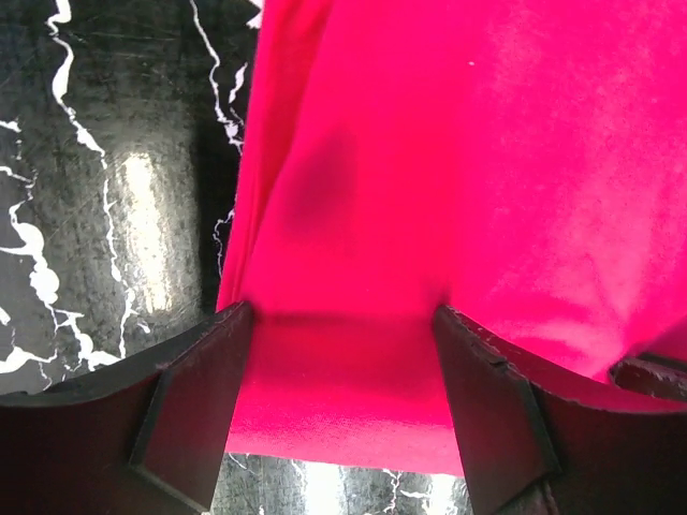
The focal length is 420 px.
remaining stroke from the fingertips to the red cloth at pixel (476, 156) ... 30 millimeters
side shift to align with the red cloth at pixel (476, 156) ... 43 millimeters right
